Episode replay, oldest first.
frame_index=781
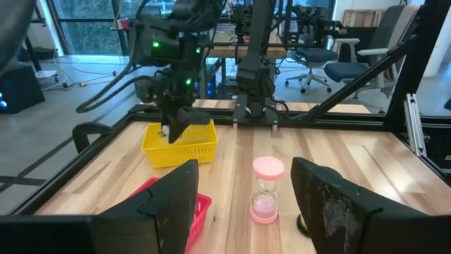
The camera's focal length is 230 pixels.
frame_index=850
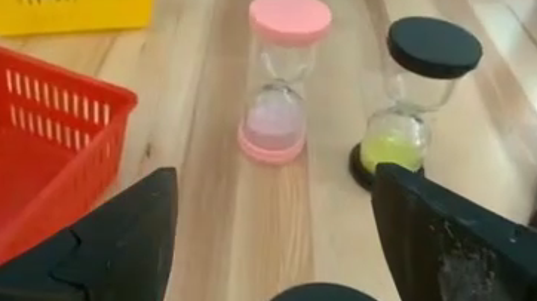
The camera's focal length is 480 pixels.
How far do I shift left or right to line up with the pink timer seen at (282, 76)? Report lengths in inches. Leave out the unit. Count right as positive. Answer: 0.6
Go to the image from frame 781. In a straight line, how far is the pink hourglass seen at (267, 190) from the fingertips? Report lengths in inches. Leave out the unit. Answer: 9.7
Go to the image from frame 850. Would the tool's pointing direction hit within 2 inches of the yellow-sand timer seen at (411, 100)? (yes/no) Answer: no
